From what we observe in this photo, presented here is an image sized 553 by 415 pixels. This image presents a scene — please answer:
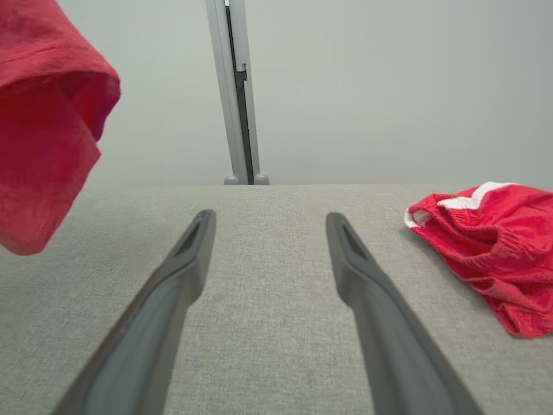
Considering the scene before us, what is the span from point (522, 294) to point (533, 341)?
0.103 feet

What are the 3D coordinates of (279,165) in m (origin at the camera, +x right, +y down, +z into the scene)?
(0.008, -0.106, 0.706)

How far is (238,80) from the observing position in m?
0.62

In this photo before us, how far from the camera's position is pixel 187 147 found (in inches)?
27.19

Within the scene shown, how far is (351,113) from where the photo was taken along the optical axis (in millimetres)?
628

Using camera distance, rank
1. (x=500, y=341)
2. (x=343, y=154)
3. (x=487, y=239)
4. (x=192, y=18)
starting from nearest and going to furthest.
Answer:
1. (x=500, y=341)
2. (x=487, y=239)
3. (x=192, y=18)
4. (x=343, y=154)

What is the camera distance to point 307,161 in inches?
27.30

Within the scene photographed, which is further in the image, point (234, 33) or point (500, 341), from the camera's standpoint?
point (234, 33)

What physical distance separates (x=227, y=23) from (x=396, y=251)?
0.56 meters

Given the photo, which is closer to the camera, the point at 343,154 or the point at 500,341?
the point at 500,341

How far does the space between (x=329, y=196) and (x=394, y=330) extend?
12.46 inches

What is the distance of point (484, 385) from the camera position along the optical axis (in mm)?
163

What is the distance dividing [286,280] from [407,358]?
183 mm

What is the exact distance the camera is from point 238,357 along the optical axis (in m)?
0.18

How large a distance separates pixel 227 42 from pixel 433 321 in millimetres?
610

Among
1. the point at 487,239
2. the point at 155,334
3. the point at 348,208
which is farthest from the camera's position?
the point at 348,208

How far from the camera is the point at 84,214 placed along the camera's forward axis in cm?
36.4

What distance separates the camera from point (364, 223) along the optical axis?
0.31 metres

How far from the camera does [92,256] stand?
285 millimetres

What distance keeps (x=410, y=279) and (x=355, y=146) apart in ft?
1.58

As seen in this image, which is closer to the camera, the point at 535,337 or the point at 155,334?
the point at 155,334

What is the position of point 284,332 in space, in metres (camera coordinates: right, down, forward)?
(0.006, 0.088, 0.198)

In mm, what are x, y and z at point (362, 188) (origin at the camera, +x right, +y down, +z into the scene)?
(120, -28, 394)
